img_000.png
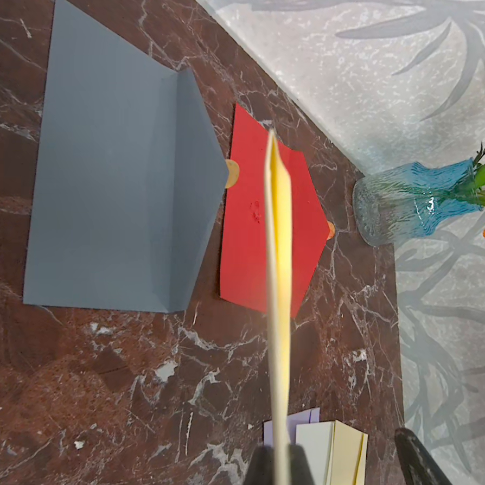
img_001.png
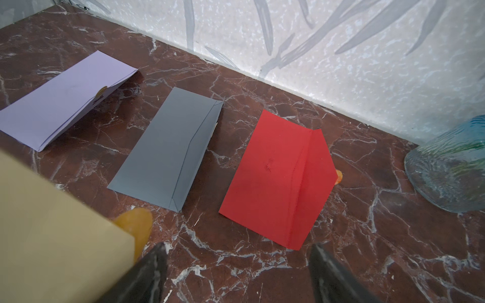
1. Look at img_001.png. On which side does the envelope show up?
Left
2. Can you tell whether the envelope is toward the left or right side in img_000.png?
Right
